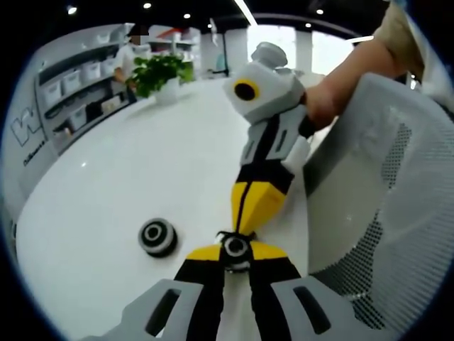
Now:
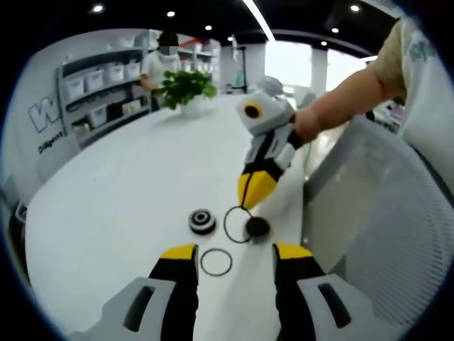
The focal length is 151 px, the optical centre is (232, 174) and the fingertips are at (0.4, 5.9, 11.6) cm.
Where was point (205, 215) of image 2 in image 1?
[158, 229]
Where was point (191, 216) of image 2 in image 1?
[142, 231]
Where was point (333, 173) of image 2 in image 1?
[338, 159]
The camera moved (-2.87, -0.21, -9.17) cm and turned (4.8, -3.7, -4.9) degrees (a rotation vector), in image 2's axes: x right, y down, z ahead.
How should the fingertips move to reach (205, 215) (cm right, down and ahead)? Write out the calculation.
Same point in image 1: (158, 229)
Lens distortion: too large to triangulate
Depth ≈ 22.7 cm
Right of the camera ≈ -4.2 cm
Down from the camera ≈ 6.4 cm
From the fingertips = (right, down, depth) - fingertips = (-4.2, 6.4, 22.7) - (0.4, 5.9, 11.6) = (-4.6, 0.5, 11.1) cm
Between the fingers? no
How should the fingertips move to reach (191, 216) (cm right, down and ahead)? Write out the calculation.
Same point in image 1: (142, 231)
Lens distortion: too large to triangulate
Depth ≈ 22.7 cm
Right of the camera ≈ -6.4 cm
Down from the camera ≈ 6.6 cm
From the fingertips = (right, down, depth) - fingertips = (-6.4, 6.6, 22.7) - (0.4, 5.9, 11.6) = (-6.8, 0.7, 11.1) cm
Between the fingers? no
